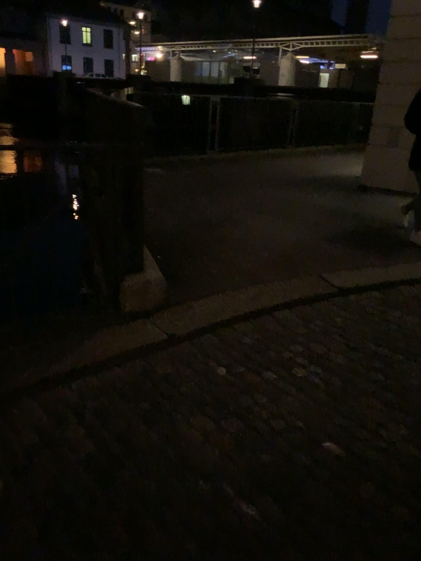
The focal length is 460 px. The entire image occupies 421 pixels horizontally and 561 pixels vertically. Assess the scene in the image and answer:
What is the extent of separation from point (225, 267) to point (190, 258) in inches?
12.2

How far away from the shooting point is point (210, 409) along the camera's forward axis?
2107 mm

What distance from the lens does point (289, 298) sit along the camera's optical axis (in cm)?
324

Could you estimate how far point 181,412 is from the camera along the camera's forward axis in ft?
6.85

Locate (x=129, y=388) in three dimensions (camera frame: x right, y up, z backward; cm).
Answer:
(-39, -55, -226)

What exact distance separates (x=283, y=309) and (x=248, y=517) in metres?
1.71

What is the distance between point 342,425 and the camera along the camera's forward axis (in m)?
2.00

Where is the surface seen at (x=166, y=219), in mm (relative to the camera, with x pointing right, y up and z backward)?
(-435, 560, -4684)

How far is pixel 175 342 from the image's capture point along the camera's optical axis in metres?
2.67

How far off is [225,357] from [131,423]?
2.36ft

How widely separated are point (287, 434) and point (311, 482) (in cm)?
27

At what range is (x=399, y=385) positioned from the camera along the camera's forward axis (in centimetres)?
228

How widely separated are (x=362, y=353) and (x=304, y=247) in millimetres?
1722

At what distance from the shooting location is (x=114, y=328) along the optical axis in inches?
107

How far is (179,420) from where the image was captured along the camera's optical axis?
203 cm

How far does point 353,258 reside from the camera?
3.96 m

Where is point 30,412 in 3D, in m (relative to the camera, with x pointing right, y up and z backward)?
(-0.80, -0.61, -2.06)
